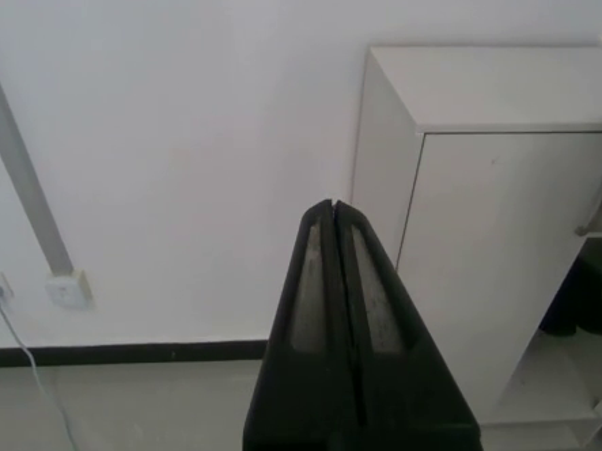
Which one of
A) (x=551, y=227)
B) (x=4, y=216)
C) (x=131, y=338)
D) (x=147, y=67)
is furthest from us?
(x=131, y=338)

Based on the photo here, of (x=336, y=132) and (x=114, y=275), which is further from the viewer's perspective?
(x=114, y=275)

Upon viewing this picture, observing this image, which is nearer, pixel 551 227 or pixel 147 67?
pixel 551 227

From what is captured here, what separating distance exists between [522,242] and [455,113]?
192 mm

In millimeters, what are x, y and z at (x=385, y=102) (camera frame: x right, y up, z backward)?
(101, 148, -538)

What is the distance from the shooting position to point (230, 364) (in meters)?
1.06

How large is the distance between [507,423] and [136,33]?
950mm

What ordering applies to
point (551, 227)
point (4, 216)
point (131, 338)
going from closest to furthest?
point (551, 227) → point (4, 216) → point (131, 338)

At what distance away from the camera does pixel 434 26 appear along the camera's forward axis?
25.00 inches

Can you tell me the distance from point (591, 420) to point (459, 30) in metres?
0.81

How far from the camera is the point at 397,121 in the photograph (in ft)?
1.59

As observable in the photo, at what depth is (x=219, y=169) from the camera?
75.1 centimetres

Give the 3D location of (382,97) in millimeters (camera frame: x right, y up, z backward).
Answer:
(100, 159, -553)

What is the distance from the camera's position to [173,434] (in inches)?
37.12

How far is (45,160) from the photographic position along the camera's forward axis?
717 millimetres

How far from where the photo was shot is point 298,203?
79.9 centimetres

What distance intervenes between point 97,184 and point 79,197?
0.152ft

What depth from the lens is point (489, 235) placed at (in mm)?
510

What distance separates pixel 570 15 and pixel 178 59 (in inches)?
22.23

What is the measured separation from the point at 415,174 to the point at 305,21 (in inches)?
12.21

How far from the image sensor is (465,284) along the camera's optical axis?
560 millimetres

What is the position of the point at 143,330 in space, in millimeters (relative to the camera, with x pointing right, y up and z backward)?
(-358, -239, -995)

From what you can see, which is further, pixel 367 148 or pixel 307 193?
pixel 307 193
